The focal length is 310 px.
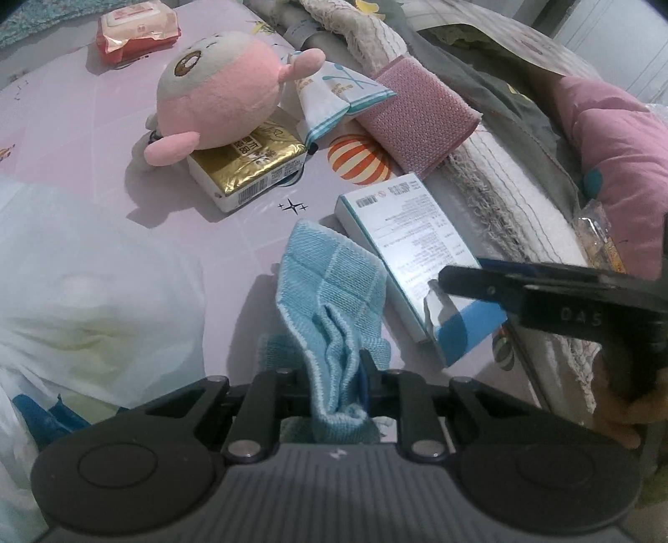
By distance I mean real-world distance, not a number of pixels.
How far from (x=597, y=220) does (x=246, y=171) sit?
1.130 ft

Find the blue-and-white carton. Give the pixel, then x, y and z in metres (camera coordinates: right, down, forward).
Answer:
(413,251), at (0.047, -0.021, 0.188)

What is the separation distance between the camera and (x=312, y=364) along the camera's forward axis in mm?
110

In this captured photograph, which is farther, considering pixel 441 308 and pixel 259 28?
pixel 259 28

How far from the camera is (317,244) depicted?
5.55 inches

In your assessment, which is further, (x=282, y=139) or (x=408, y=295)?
(x=282, y=139)

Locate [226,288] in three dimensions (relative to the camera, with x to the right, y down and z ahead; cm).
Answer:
(-6.8, 0.2, 18.4)

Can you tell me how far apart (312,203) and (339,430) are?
0.165 metres

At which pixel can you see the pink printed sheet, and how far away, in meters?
[105, 125], 0.206 meters

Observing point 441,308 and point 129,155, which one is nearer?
point 441,308

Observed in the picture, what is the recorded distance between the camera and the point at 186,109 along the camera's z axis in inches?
5.64

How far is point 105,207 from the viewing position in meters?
0.181

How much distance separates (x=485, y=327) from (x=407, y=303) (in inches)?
2.08

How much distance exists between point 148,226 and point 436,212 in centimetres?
20.1

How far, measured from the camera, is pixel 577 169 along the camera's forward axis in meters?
0.327

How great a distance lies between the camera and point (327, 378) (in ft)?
0.362

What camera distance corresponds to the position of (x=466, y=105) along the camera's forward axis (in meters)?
0.210

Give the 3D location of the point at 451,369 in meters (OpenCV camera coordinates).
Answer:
(0.078, 0.058, 0.199)

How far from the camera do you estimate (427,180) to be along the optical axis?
0.258 meters
